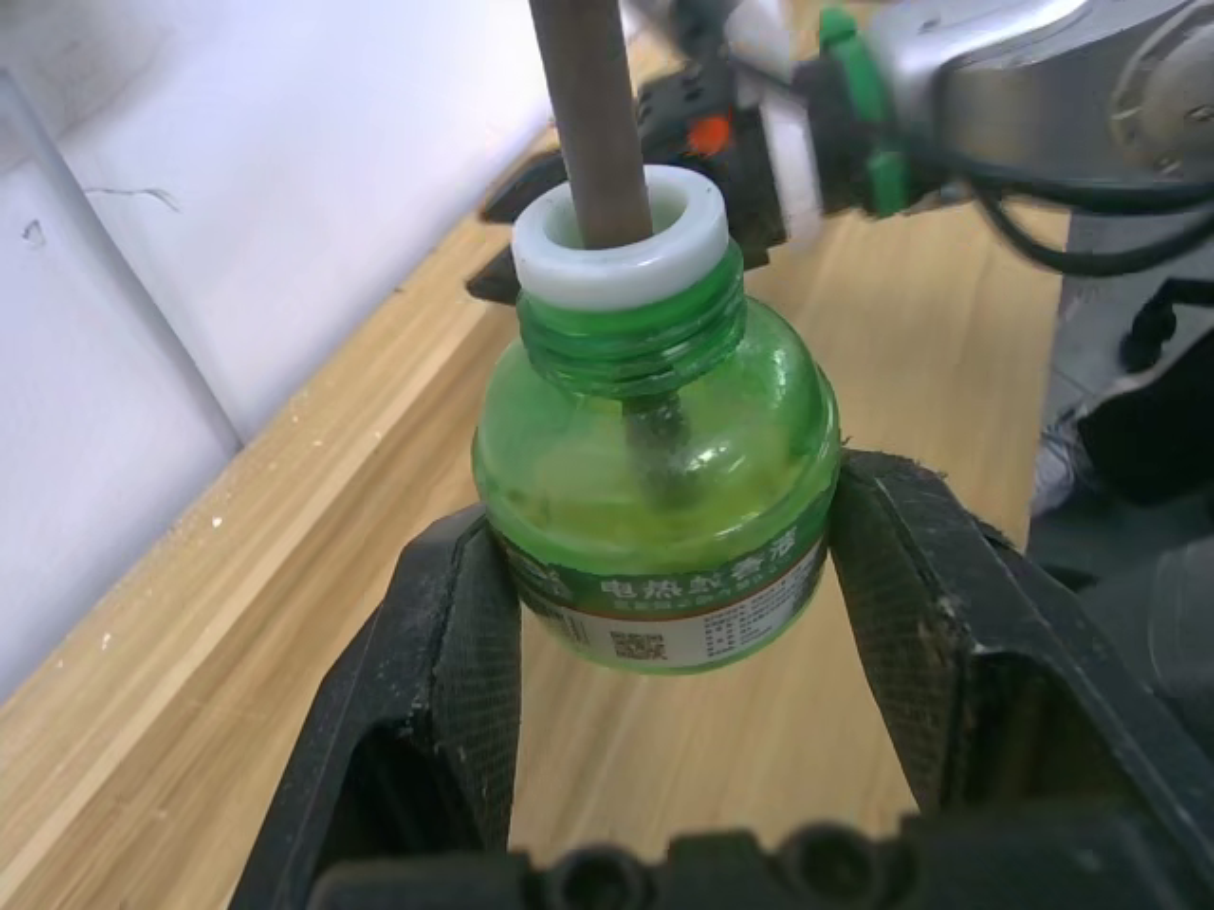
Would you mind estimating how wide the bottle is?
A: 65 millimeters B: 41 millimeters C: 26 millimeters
B

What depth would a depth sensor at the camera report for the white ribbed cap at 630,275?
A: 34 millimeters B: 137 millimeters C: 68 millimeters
C

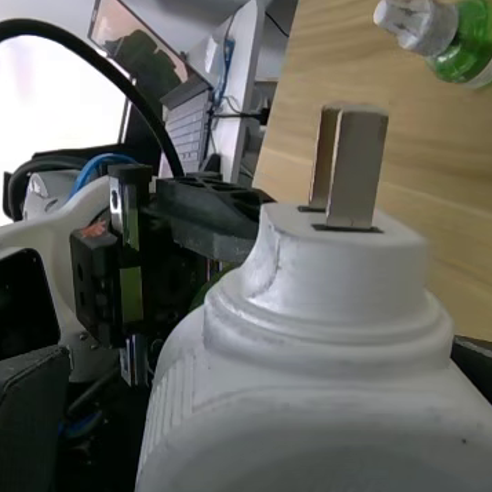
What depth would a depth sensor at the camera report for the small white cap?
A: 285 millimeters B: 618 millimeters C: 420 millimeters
A

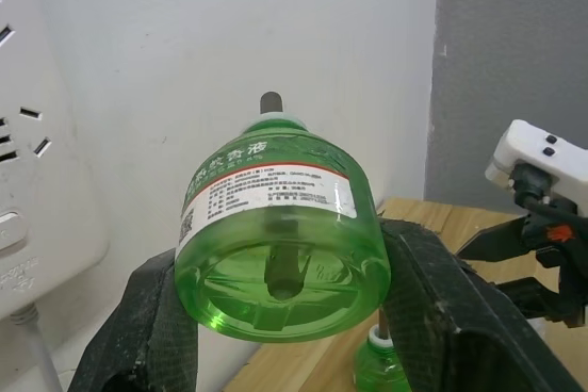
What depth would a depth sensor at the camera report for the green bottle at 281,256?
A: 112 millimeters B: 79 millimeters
B

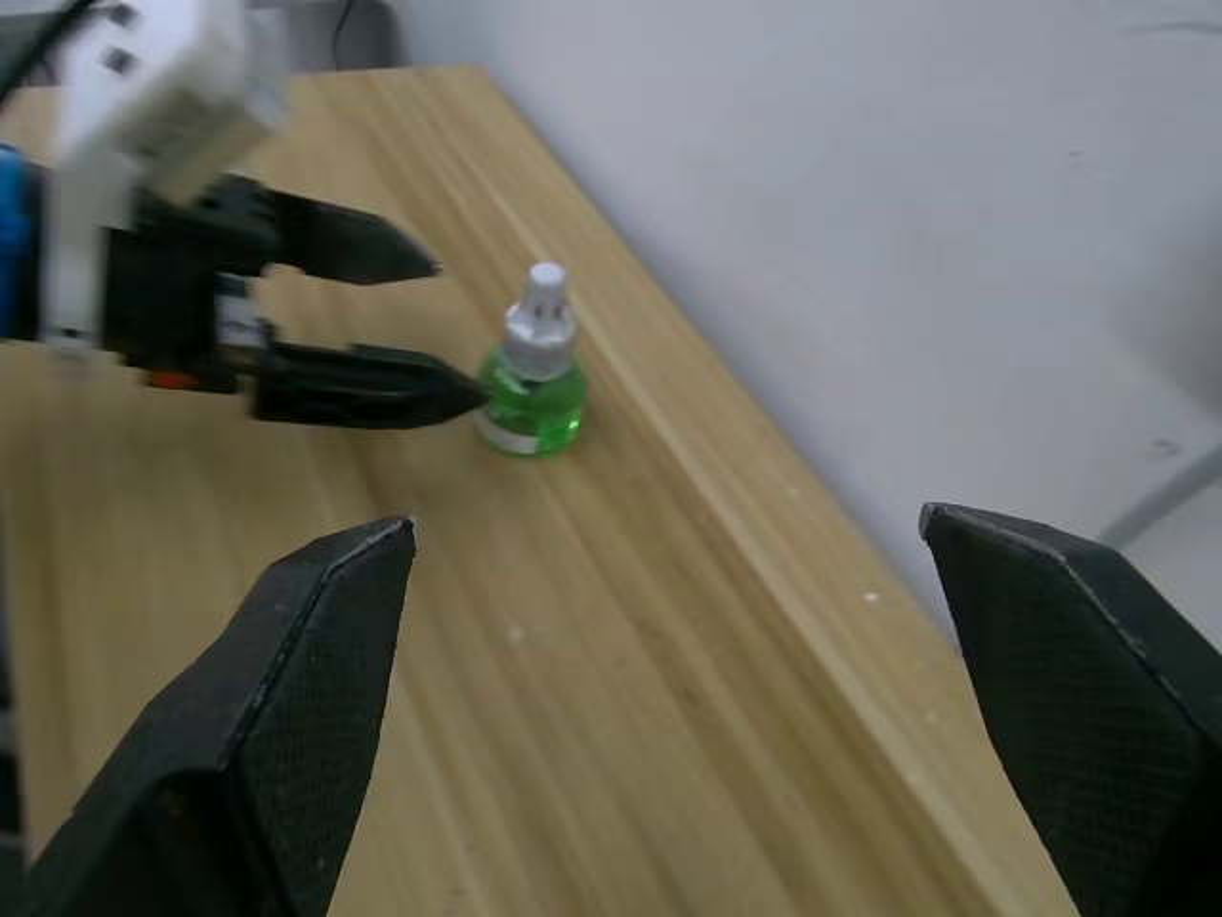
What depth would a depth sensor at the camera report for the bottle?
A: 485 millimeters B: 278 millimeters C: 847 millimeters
B

